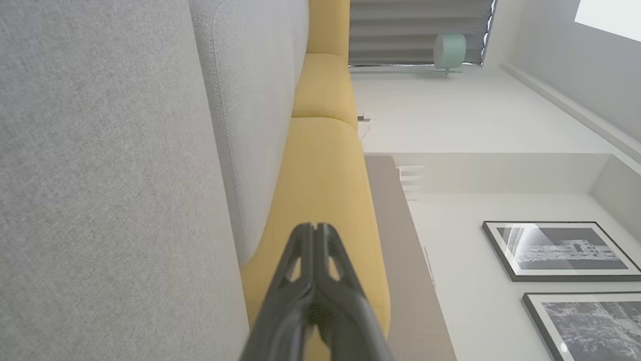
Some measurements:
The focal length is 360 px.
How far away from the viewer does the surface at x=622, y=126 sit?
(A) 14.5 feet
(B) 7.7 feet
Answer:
B
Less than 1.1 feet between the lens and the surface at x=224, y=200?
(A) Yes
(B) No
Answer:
B
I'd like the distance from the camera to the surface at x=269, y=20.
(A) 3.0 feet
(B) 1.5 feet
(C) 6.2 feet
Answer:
A
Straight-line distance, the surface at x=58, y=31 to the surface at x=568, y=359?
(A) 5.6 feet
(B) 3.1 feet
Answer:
A
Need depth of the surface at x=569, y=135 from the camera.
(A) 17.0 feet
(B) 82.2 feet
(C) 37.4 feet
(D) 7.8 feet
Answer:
D
